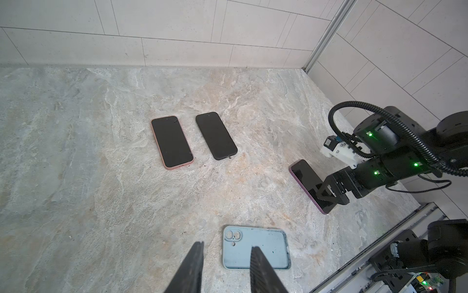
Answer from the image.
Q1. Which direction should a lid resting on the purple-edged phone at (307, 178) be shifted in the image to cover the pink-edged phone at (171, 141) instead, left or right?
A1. left

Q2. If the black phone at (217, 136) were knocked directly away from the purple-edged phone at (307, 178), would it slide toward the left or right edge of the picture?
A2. left

